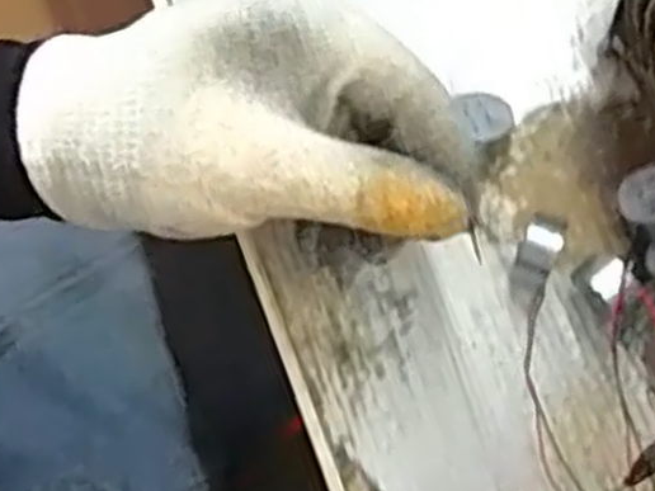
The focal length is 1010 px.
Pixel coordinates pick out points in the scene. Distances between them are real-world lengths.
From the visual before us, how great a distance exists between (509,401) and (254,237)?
10.4 centimetres

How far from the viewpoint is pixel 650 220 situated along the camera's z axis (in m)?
0.330

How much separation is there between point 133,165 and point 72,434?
239mm

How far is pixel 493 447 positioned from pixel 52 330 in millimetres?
234

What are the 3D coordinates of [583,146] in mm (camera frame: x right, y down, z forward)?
(93, -36, 356)

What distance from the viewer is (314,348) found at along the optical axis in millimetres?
354

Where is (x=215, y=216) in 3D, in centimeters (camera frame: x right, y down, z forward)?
(-2.9, -0.8, 28.5)

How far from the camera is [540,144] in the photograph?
35.7cm

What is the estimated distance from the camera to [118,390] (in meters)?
0.495

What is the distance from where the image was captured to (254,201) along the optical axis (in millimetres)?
281

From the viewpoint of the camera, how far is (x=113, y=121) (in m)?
0.279

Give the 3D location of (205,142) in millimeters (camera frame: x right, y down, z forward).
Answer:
(-31, -28, 276)

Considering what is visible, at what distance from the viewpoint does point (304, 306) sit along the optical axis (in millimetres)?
356

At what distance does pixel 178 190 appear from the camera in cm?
28.1

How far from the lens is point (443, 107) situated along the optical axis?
289 millimetres

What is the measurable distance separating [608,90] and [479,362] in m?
0.110

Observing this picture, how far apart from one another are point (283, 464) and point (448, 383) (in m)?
0.219
